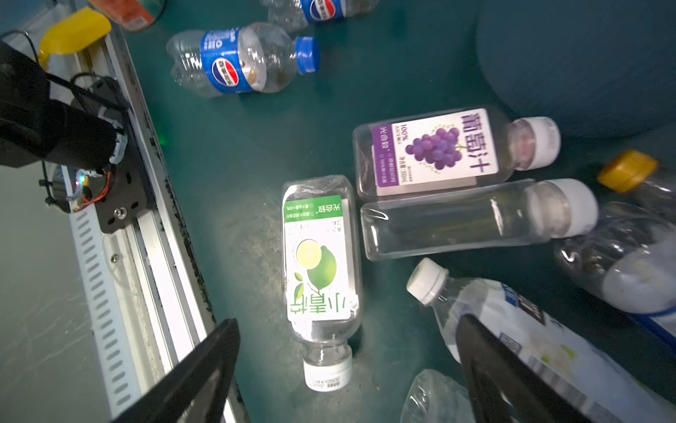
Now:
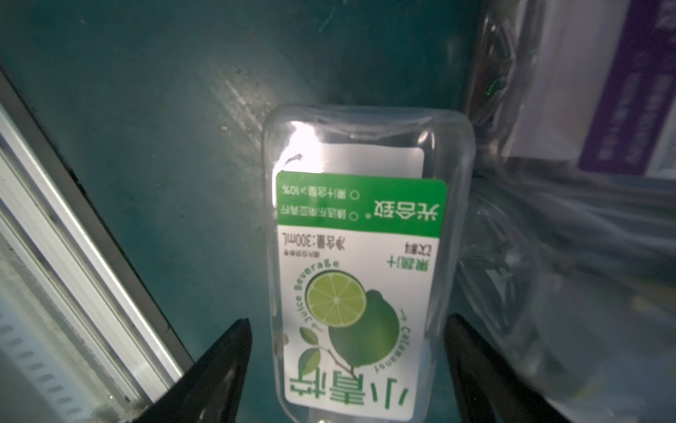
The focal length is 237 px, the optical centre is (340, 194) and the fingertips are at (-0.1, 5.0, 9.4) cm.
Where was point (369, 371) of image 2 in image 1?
[326, 290]
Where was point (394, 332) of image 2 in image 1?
[334, 266]
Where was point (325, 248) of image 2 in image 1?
[302, 229]
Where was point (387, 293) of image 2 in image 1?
[328, 246]
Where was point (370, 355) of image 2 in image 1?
[326, 281]
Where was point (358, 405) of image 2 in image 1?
[323, 312]
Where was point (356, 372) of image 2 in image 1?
[321, 292]
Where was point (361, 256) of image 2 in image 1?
[316, 230]
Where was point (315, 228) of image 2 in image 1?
[298, 221]
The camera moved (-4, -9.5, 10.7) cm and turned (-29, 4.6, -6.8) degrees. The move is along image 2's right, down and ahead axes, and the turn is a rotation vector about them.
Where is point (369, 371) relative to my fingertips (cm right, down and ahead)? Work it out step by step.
Same point in image 1: (326, 290)
Lens distortion: small
With the camera's turn undone = (326, 290) rotated by (29, -4.6, 6.8) degrees = (304, 162)
Disparity in y = 162 - 371 = -209 px
Pixels from centre = 162 - 194 = -32 px
Depth = (focal length · move down - pixels from centre · move ahead) / disparity = (237 · (-9.5) - (-32) · 10.7) / (-209) = (-2251.5 - (-342.4)) / (-209) = -1909.1 / (-209) = 9.1 cm
Right of the camera ≈ 1.1 cm
Down from the camera ≈ 6.4 cm
Offset = (right, down, depth) - fingertips = (1.1, 6.4, 9.1) - (-0.1, 5.0, 9.4) = (1.2, 1.4, -0.3) cm
Between the fingers? maybe
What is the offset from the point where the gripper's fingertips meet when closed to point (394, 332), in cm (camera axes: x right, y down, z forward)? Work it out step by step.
Same point in image 1: (334, 266)
Lens distortion: small
With the camera's turn undone = (334, 266) rotated by (29, -4.6, 6.8) degrees = (314, 141)
Disparity in y = 141 - 332 = -191 px
Pixels from centre = 141 - 194 = -53 px
Depth = (focal length · move down - pixels from centre · move ahead) / disparity = (237 · (-9.5) - (-53) · 10.7) / (-191) = (-2251.5 - (-567.1)) / (-191) = -1684.4 / (-191) = 8.8 cm
Right of the camera ≈ 2.0 cm
Down from the camera ≈ 4.8 cm
Offset = (right, down, depth) - fingertips = (2.0, 4.8, 8.8) - (-0.1, 5.0, 9.4) = (2.1, -0.2, -0.6) cm
Between the fingers? maybe
